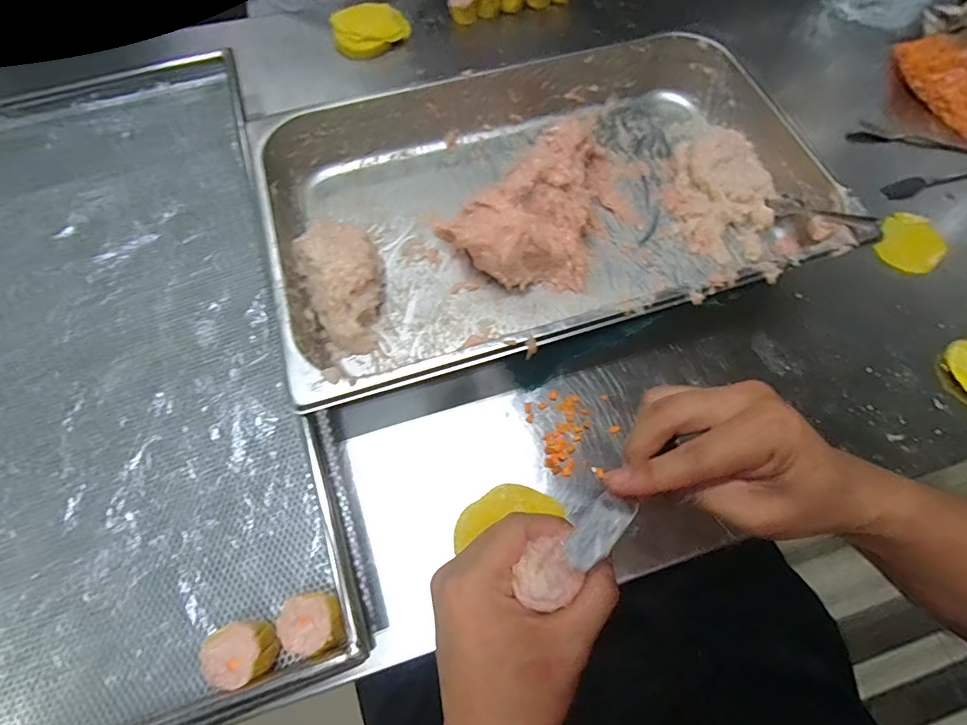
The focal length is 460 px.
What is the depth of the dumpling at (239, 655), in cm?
30.6
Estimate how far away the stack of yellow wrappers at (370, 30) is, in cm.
61.2
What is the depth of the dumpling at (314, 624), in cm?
31.4
